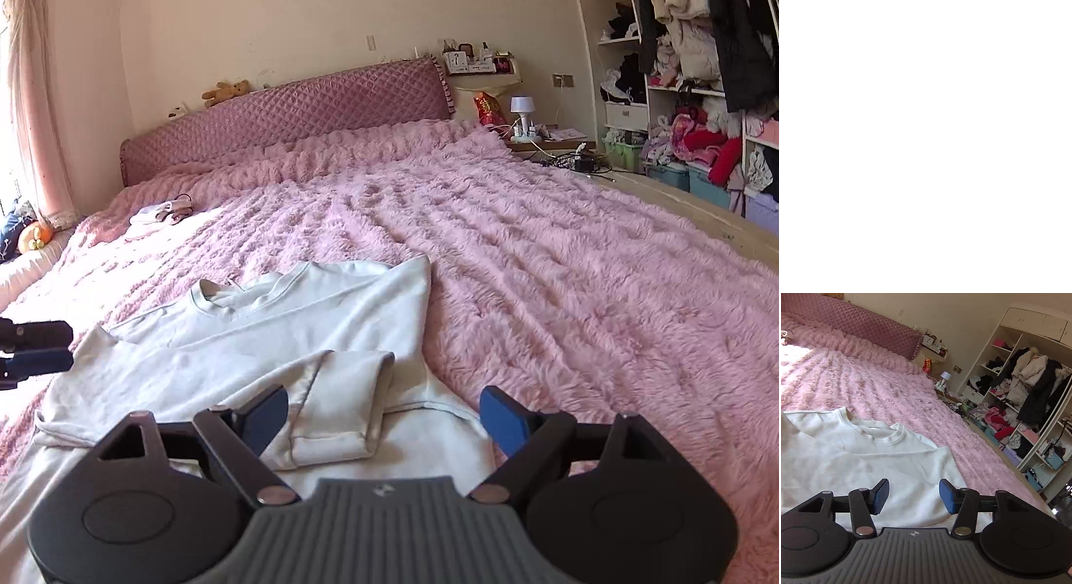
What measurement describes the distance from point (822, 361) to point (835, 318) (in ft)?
3.707

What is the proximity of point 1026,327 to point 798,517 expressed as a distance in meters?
2.994

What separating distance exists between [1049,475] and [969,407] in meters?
1.660

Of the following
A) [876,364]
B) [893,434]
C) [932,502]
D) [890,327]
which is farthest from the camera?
[890,327]

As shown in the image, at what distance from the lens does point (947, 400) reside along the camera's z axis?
1561mm

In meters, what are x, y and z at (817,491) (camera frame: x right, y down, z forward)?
(-0.139, 0.068, 0.173)

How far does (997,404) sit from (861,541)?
260.1cm

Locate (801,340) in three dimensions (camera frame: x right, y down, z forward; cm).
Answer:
(-97.3, -79.6, 87.4)

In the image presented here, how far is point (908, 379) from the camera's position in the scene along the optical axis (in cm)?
129.6

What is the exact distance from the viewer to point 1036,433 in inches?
68.01

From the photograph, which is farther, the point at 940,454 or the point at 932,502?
the point at 940,454

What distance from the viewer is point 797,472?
0.552 ft

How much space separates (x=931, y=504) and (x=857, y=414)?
317 millimetres

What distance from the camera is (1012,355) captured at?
2.131 m

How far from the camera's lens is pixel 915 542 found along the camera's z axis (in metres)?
0.054

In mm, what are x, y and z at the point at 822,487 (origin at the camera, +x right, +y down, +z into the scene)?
(-137, 65, 184)

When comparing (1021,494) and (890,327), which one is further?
(890,327)

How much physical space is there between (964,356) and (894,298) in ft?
4.764

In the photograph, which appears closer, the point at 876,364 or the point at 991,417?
the point at 876,364

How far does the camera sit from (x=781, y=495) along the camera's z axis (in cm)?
12.4

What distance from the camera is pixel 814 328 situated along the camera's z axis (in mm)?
1094

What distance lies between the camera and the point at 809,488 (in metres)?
0.168

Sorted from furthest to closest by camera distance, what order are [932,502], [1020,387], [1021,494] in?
[1020,387], [1021,494], [932,502]
